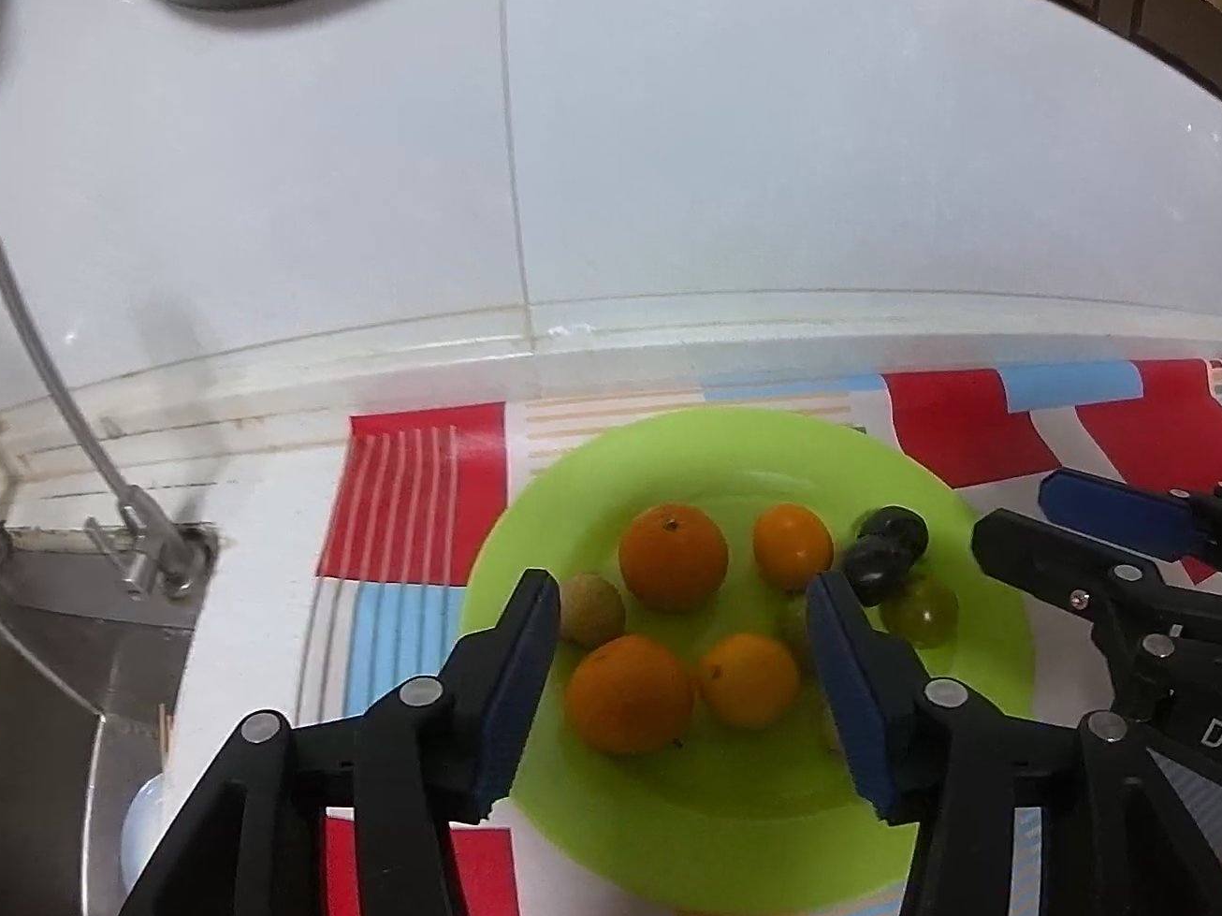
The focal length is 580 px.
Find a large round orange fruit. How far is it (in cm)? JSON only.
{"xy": [671, 551], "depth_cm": 19.8}
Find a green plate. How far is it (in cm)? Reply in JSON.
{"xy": [734, 821], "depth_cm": 14.9}
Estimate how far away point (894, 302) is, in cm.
30.0
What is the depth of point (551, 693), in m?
0.177
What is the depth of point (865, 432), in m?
0.286
